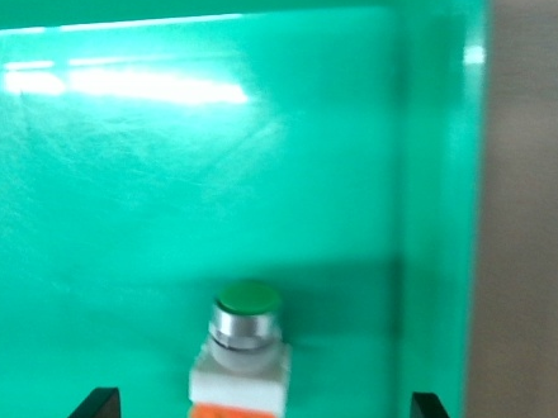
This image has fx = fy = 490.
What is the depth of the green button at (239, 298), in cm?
19.4
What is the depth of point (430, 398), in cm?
14.3
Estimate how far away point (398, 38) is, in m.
0.169
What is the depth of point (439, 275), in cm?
18.0
